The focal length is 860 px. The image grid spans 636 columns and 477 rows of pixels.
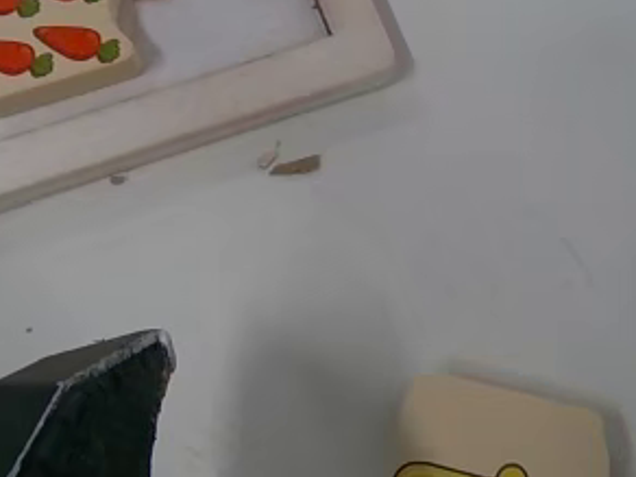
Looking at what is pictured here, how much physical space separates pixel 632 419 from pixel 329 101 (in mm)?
65

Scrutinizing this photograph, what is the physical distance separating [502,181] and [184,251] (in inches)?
1.89

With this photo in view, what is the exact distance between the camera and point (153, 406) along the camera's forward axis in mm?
99

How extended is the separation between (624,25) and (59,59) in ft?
0.289

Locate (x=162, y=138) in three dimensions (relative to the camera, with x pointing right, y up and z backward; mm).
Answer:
(-23, 15, -133)

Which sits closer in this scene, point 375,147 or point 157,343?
point 157,343

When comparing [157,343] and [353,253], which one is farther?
[353,253]

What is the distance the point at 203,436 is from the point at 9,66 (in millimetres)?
64

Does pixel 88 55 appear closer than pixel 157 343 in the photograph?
No

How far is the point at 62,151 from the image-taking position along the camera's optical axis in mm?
132

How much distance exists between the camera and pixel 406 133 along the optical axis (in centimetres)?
13.2

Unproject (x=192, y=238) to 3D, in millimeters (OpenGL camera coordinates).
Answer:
(-18, 0, -127)

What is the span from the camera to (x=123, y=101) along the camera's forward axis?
135 millimetres

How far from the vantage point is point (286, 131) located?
133 mm

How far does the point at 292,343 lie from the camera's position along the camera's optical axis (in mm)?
120

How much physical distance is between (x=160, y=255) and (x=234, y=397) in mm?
24

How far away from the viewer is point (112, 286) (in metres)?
0.125

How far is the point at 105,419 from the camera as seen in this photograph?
8.3 centimetres

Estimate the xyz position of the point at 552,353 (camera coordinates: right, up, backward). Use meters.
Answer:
(0.033, -0.016, -0.117)

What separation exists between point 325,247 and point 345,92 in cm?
2.6

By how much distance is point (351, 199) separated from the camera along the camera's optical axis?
0.128m
